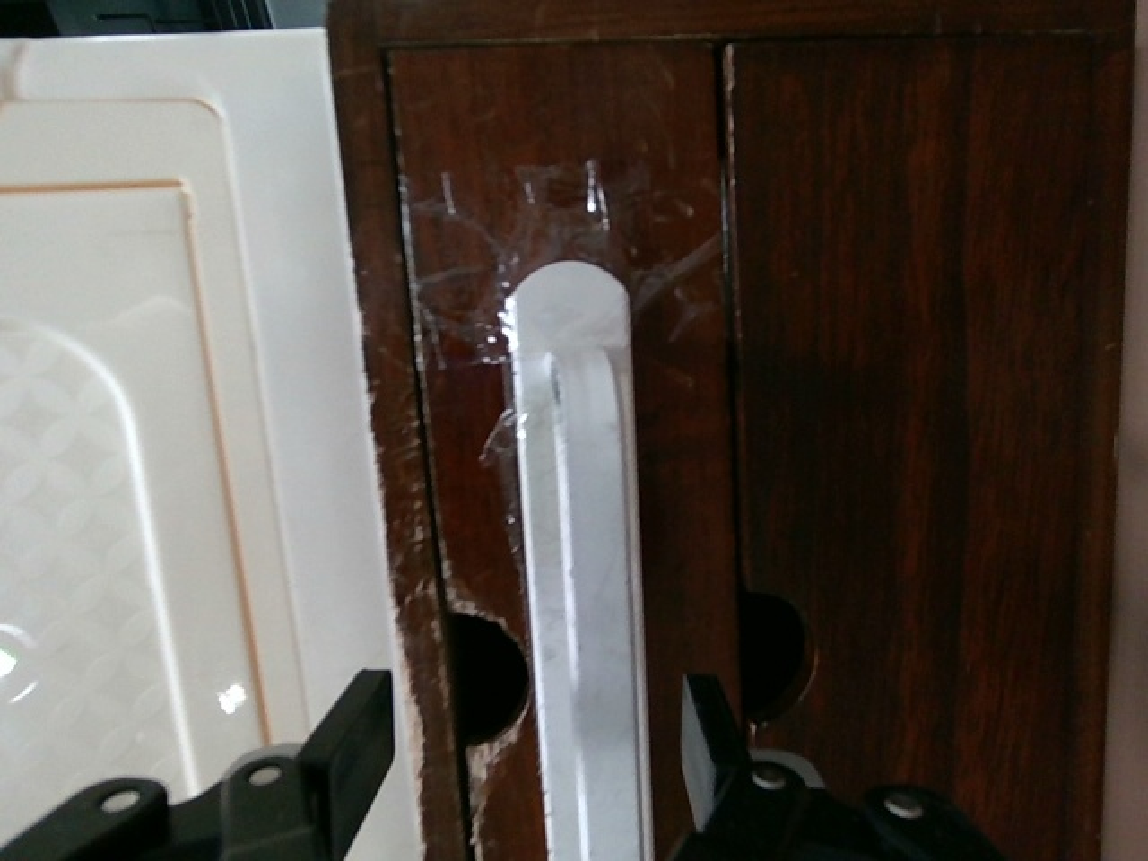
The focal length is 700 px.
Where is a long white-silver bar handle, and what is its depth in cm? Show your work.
Pixel: (580, 576)
Endpoints: (526, 564), (638, 559)
Size in the image = √((638 - 526)² + (564 - 559)²) = 112 px
Actual size ≈ 2.8 cm
Depth = focal length · actual size / size in the image = 700 · 2.8 / 112 = 17.5 cm
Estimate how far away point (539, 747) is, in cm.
19.4
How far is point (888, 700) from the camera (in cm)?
20.3
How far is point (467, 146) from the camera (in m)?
0.16
